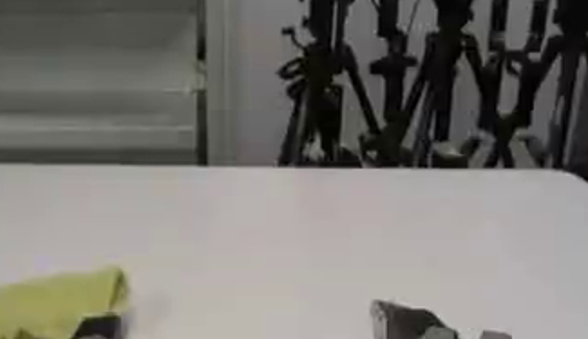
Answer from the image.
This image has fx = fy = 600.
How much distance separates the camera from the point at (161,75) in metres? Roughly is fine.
About 1.5 m
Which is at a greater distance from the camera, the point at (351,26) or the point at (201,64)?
The point at (351,26)
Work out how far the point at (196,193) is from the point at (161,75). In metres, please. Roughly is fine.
About 1.0 m
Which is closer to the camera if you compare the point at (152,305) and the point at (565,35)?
The point at (152,305)
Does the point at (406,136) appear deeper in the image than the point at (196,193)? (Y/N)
Y
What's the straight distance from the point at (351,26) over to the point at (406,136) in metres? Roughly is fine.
About 0.5 m
